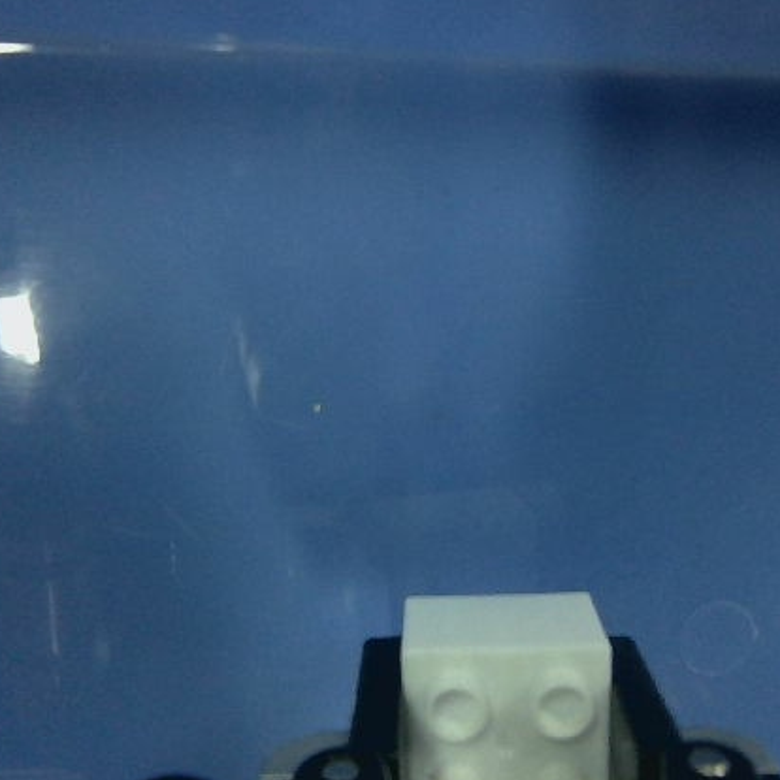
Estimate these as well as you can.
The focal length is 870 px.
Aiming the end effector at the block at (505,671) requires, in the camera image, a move up.
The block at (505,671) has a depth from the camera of 134 mm.
